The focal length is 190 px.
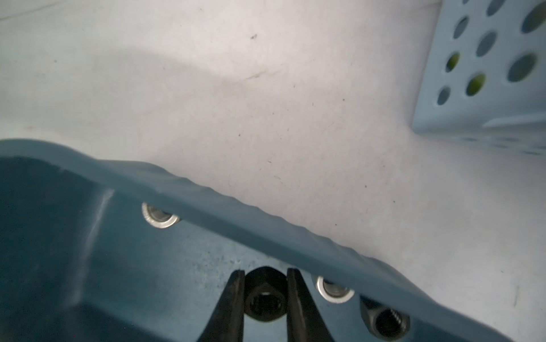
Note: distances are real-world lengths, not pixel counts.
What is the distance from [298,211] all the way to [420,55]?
0.113m

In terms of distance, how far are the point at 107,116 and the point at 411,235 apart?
0.686 feet

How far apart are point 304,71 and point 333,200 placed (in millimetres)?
77

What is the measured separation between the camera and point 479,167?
0.116 metres

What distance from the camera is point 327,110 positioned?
11.8 centimetres

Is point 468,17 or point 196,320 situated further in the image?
point 196,320

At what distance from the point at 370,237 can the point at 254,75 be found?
12.1 cm

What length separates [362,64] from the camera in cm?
11.5

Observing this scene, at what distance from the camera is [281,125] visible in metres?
0.120

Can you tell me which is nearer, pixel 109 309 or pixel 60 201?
pixel 60 201

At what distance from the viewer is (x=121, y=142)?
0.413ft

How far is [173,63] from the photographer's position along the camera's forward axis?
0.120 meters

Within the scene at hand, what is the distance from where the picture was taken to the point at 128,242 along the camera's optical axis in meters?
0.130

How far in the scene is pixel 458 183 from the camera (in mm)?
118

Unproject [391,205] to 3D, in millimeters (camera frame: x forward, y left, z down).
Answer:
(121, -79, 20)

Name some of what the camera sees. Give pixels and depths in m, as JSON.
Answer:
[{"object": "black nut", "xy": [384, 321], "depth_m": 0.114}]

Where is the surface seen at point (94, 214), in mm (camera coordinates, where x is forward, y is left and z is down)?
(128, 115, 27)

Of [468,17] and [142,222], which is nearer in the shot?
[468,17]
